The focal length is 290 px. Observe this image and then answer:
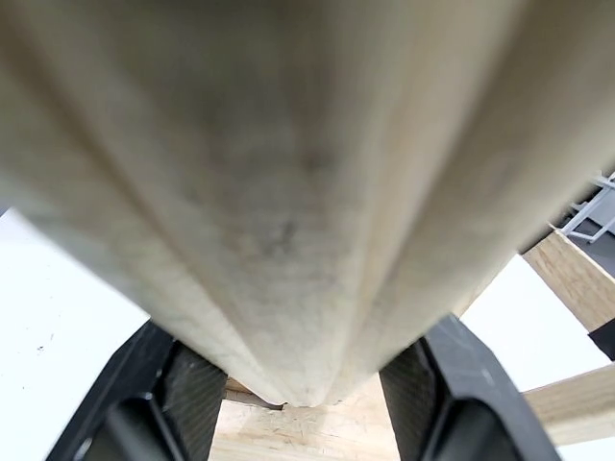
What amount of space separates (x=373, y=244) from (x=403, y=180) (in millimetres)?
10

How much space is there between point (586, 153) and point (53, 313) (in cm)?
24.5

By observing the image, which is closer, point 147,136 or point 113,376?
point 147,136

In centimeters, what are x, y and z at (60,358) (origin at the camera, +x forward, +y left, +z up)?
(16.3, 13.7, -6.2)

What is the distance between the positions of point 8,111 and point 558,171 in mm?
60

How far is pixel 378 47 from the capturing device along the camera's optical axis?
0.026 metres

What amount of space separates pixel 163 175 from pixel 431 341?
0.058m

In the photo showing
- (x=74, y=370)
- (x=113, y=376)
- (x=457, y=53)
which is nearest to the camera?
(x=457, y=53)

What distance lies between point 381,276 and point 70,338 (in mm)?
202

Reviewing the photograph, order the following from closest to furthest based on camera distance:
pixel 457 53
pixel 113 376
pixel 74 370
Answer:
1. pixel 457 53
2. pixel 113 376
3. pixel 74 370

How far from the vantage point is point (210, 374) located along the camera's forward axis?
0.072 m

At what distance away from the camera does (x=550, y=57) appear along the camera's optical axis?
27 mm

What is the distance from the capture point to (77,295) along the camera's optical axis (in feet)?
0.638

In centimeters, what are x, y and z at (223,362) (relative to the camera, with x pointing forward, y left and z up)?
(7.0, 2.0, -2.7)

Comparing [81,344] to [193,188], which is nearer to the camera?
[193,188]

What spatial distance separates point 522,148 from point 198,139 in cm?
3.5

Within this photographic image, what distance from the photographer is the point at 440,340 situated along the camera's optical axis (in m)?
0.062

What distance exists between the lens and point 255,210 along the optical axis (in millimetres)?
36

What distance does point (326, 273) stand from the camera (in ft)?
0.145

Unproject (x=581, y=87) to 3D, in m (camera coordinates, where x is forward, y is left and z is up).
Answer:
(0.028, -0.027, 0.016)

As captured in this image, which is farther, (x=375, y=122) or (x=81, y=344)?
(x=81, y=344)

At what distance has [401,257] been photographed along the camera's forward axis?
0.045 m

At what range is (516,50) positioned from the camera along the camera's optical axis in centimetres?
2.8
